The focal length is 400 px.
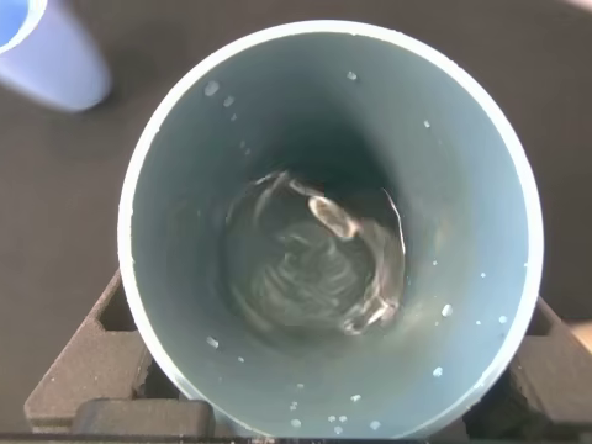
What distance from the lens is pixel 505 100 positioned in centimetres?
32.2

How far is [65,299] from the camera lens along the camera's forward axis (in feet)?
1.066

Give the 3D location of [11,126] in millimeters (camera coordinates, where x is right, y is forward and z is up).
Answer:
(-273, 372, 92)

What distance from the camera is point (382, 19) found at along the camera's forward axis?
350 millimetres

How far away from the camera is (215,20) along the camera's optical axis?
371 mm

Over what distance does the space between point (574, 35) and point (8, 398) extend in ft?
1.790

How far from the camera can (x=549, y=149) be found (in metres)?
0.311

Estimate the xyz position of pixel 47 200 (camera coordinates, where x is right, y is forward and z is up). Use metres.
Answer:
(-0.223, 0.349, 0.019)

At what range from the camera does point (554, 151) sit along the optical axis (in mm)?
310

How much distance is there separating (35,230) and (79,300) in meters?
0.080

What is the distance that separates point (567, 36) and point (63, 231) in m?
0.450

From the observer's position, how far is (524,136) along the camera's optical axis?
1.031 feet

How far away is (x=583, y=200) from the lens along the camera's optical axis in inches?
11.83

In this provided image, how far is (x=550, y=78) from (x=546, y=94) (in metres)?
0.014
